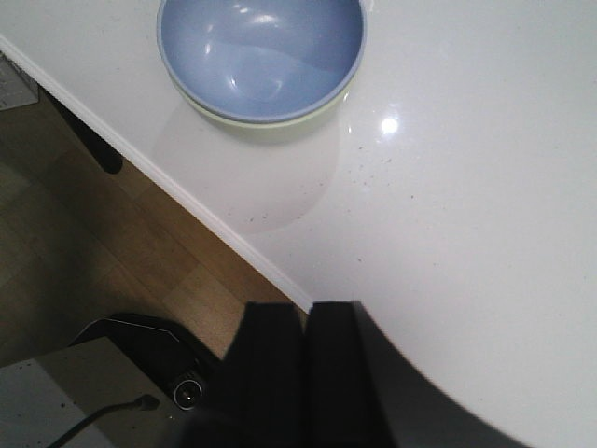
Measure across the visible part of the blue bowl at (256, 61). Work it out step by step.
Physical span ≈ 12.8 cm
Edge pixels: (164, 62), (359, 62)
Apparent span = 359 - 164 = 195 px
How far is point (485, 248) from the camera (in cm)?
32.3
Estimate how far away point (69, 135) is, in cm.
140.5
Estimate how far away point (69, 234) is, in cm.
127.6
